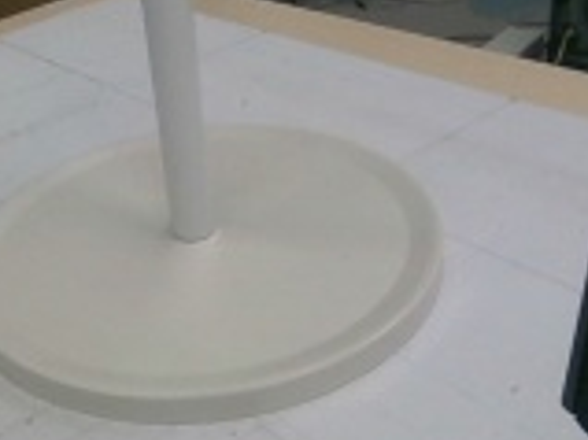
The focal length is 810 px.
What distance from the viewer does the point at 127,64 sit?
0.569m

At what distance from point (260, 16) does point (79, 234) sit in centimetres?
34.1

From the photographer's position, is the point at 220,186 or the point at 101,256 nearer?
the point at 101,256

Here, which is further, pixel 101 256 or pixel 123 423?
pixel 101 256

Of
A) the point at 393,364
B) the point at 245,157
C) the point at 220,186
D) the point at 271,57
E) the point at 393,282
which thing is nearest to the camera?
the point at 393,364

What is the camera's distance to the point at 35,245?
1.149 ft

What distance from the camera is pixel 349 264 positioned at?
333 millimetres

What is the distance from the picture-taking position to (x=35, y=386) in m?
0.282

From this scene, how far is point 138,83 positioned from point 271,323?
288 mm

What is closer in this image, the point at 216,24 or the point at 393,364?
the point at 393,364

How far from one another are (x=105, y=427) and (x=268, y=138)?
199 millimetres

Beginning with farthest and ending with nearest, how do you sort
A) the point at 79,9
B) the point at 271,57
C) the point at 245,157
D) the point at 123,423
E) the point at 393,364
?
the point at 79,9 > the point at 271,57 > the point at 245,157 > the point at 393,364 > the point at 123,423

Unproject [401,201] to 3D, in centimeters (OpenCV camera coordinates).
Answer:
(4.4, -0.8, 37.0)

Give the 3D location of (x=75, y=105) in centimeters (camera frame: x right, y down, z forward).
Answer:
(-14.3, -7.6, 51.5)

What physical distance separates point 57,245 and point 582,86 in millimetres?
313

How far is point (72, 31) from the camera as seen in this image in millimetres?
644

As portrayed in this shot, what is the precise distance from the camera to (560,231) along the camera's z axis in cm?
36.7

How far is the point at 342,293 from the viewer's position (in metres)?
0.316

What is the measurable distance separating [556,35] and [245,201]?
1616 mm

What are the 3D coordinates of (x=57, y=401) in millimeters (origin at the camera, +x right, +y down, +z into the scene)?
(-85, 66, 279)

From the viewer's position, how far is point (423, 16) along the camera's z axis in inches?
105.62

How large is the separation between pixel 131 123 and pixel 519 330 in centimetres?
26.3

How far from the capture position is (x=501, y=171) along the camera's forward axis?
0.410 metres
